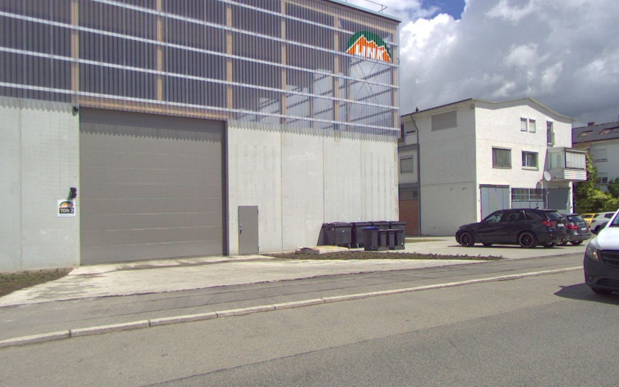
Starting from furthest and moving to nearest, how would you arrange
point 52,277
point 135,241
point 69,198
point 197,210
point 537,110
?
point 537,110
point 197,210
point 135,241
point 69,198
point 52,277

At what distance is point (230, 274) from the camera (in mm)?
10122

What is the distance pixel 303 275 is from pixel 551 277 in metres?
5.50

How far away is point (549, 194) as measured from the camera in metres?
39.2

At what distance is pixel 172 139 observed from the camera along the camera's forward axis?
61.3 feet

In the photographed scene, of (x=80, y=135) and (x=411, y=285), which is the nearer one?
(x=411, y=285)

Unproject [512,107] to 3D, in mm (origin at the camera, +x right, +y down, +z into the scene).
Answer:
(15943, -6531, 36125)

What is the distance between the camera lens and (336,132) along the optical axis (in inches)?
932

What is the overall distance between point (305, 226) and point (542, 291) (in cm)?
1477

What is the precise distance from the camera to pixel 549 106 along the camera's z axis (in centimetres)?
3922

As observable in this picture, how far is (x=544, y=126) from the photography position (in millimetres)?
39795

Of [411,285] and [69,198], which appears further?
[69,198]

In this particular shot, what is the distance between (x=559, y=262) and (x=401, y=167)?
1028 inches

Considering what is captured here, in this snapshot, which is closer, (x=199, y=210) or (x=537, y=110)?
(x=199, y=210)

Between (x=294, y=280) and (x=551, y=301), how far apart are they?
454 cm

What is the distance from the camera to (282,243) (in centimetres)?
2143

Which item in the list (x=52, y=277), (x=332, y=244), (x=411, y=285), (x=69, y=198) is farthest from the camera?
(x=332, y=244)

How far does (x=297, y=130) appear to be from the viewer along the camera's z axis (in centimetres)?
2216

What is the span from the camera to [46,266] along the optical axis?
49.6 feet

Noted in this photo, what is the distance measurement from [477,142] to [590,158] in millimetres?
33061

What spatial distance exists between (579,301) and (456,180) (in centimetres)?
2769

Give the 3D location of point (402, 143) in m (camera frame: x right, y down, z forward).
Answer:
(7.86, -4.07, 38.19)

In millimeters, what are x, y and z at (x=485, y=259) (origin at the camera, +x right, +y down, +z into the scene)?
(5032, 1837, 12970)
